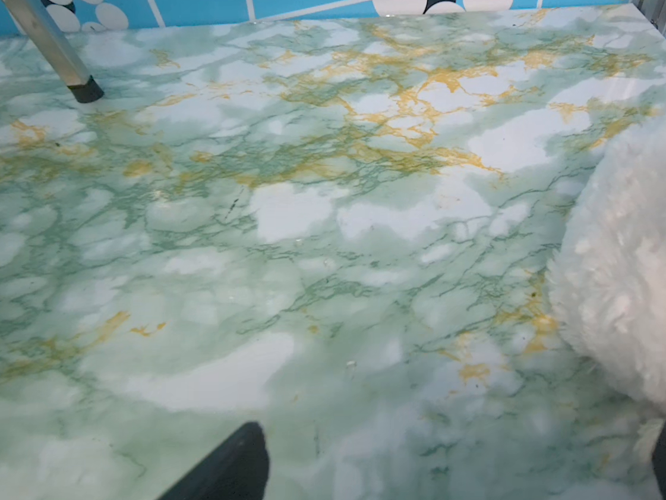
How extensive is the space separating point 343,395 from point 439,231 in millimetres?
92

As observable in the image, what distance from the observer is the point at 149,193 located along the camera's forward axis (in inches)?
10.52

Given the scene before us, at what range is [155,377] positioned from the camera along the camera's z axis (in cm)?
19.7

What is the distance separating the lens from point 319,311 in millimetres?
198

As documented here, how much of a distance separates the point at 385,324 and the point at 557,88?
0.746 ft

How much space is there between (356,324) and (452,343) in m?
0.045

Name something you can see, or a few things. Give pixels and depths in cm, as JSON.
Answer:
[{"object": "rack leg", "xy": [18, 3], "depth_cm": 28.5}]

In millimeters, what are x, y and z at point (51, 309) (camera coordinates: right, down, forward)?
(-121, 24, 229)

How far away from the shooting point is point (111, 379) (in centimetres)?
20.1

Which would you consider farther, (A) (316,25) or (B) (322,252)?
(A) (316,25)

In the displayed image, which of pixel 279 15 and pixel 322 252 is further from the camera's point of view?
pixel 279 15

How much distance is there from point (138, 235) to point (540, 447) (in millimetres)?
220

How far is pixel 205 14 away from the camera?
42.6cm

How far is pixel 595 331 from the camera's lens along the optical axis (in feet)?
0.437

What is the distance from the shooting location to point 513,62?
30.2 cm

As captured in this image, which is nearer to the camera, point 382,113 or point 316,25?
point 382,113

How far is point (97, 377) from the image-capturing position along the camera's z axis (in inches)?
7.99

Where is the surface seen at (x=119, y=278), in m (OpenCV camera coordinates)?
(-0.098, 0.011, 0.233)
